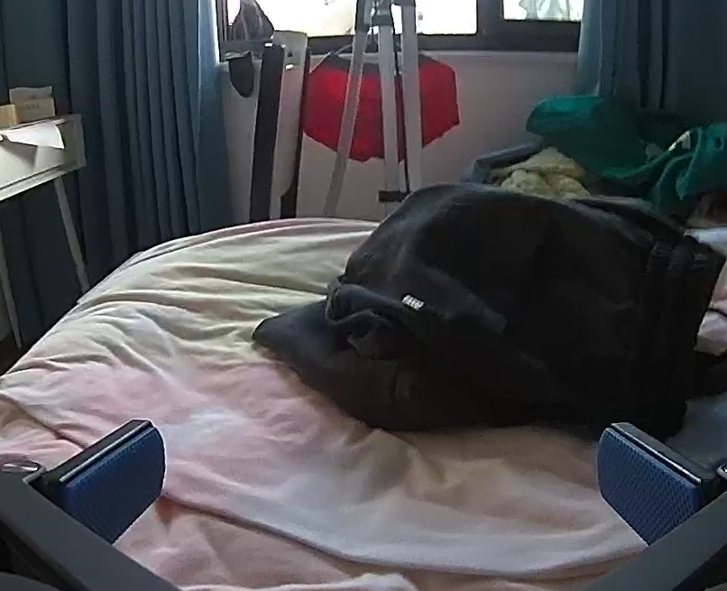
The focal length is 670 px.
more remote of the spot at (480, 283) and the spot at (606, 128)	the spot at (606, 128)
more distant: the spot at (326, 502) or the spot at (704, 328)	the spot at (704, 328)
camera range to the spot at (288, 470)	44.4 cm
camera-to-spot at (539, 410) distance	49.1 cm
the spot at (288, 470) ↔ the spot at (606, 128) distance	151.5 cm
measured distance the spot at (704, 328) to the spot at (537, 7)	171.0 cm
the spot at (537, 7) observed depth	197.9 cm
